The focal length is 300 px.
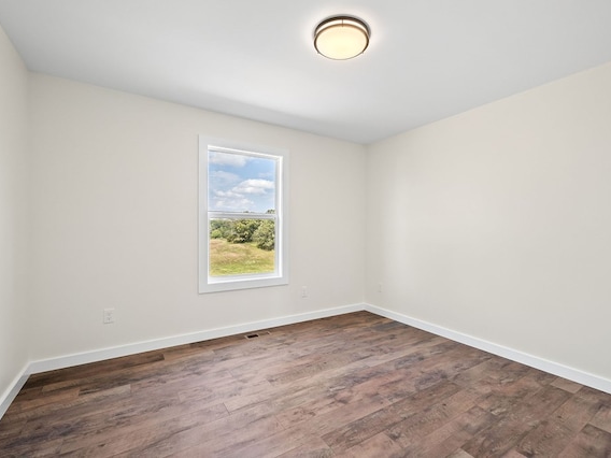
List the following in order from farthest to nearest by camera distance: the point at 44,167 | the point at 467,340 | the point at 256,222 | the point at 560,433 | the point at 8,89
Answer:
1. the point at 256,222
2. the point at 467,340
3. the point at 44,167
4. the point at 8,89
5. the point at 560,433

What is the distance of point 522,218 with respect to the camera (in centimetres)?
266

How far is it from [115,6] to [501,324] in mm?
3917

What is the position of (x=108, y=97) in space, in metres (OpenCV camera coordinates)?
(-1.82, -1.22, 2.83)

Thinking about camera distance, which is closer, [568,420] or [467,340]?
[568,420]

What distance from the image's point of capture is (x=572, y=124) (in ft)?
7.70

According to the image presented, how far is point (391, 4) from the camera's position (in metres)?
1.69

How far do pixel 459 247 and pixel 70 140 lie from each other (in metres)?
3.92

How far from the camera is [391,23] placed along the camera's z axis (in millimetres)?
1845

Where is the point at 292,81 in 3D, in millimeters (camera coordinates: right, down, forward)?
(-114, -1302, 2624)

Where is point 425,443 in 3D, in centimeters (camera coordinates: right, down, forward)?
(68, 122, 166)

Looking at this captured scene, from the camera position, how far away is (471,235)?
3091 mm

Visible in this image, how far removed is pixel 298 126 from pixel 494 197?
236 cm

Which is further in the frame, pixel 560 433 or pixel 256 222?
pixel 256 222

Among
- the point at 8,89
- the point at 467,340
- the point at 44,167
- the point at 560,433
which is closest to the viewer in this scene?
the point at 560,433

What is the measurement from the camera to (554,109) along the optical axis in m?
2.45

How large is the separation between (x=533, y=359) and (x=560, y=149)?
185cm

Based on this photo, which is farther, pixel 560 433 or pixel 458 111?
pixel 458 111

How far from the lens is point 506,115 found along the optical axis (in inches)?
110

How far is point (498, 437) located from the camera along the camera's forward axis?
1.69 meters

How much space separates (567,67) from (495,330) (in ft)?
7.80

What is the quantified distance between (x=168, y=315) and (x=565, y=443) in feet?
10.7

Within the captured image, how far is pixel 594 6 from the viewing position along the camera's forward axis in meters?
1.63
